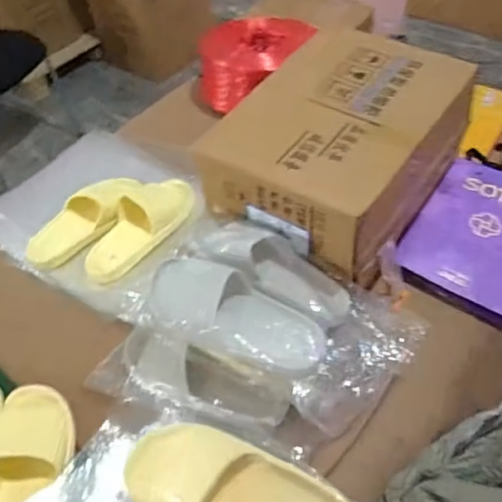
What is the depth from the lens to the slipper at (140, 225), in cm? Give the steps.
Opposite edges: (85, 273), (186, 182)
True size across the view ≈ 24.4 cm
Apparent size = √((186 - 85)² + (273 - 182)²) = 136 px
Focal length ≈ 540 px
Distance from the camera = focal length × true size / apparent size = 540 × 24.4 / 136 = 96.9 cm
